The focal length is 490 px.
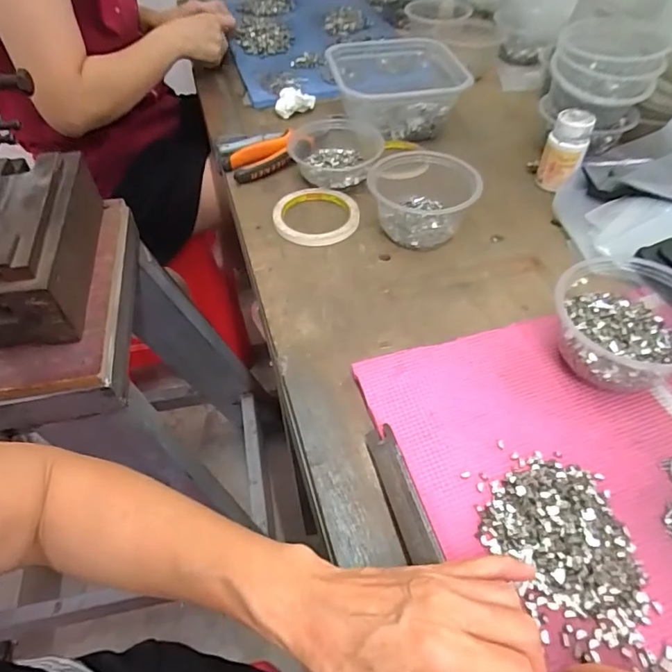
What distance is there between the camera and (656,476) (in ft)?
1.14

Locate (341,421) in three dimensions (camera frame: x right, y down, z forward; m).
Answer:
(0.005, 0.069, 0.394)

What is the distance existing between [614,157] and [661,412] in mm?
368

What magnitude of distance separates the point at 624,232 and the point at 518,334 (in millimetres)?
198

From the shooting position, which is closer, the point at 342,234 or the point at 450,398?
the point at 450,398

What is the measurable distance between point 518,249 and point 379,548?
0.35 metres

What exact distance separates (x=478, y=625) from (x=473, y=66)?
0.79 m

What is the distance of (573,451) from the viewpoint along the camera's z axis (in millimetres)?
361

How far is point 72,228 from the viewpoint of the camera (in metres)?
0.54

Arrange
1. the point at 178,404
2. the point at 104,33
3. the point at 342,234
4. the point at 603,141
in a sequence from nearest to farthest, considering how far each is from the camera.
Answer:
the point at 342,234
the point at 603,141
the point at 104,33
the point at 178,404

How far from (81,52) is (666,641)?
0.84 meters

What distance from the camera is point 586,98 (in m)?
0.55

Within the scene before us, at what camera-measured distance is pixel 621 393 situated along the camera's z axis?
393 millimetres

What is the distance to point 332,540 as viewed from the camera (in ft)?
1.11

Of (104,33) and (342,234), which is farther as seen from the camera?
(104,33)

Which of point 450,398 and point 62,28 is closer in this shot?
point 450,398

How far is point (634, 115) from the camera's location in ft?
1.87

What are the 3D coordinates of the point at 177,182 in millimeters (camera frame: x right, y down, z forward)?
(-283, -274, 873)

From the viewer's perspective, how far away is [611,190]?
0.56 m

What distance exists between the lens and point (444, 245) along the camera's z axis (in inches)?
20.69

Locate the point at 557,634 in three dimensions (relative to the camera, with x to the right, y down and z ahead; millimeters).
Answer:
(129, 174, 286)

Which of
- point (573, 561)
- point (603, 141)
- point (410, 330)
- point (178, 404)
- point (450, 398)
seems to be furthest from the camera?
point (178, 404)

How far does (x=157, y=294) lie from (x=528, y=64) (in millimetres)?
726
